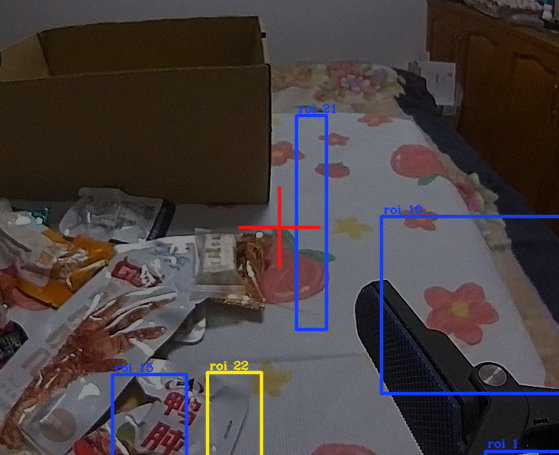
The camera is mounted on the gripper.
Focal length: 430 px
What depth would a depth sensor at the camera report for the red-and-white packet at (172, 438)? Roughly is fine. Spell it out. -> nineteen centimetres
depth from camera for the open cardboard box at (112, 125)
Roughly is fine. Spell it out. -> thirty-one centimetres
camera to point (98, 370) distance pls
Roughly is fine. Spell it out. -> twenty-one centimetres
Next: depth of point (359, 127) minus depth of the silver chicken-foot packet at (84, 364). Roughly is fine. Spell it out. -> thirty centimetres
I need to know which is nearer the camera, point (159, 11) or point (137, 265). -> point (137, 265)
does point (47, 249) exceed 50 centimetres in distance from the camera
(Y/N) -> N
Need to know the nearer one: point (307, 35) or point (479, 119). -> point (479, 119)
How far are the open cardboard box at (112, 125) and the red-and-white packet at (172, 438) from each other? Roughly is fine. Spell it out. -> twenty-four centimetres
